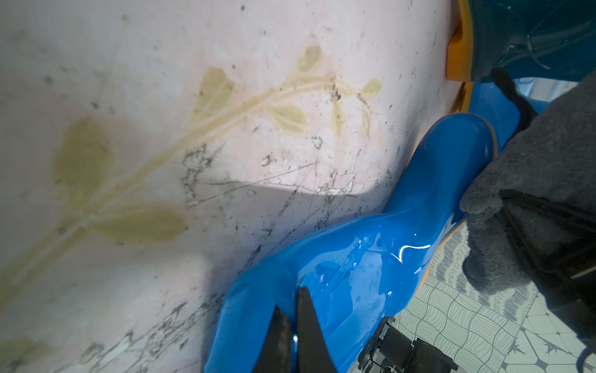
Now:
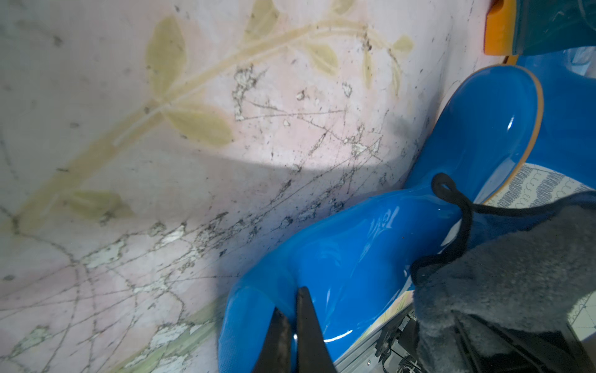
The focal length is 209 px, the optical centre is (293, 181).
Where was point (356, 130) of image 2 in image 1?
[329, 177]
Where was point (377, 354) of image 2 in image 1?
[360, 367]
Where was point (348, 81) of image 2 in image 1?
[318, 134]
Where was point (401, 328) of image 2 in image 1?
[382, 337]
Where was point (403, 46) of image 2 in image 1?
[372, 88]
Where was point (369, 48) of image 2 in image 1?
[338, 97]
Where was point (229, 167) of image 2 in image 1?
[184, 257]
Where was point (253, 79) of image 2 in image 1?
[207, 159]
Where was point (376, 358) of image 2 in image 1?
[359, 371]
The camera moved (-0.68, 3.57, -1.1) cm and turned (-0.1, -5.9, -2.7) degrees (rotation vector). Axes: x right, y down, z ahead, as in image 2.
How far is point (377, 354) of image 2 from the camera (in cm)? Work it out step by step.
Match in image 1: (360, 367)
Lens distortion: small, but non-square pixels can throw off triangulation
Depth: about 43.6 cm
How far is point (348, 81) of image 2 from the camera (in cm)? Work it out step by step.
Match in image 1: (318, 134)
Lens distortion: small, but non-square pixels can throw off triangulation
Depth: about 14.0 cm
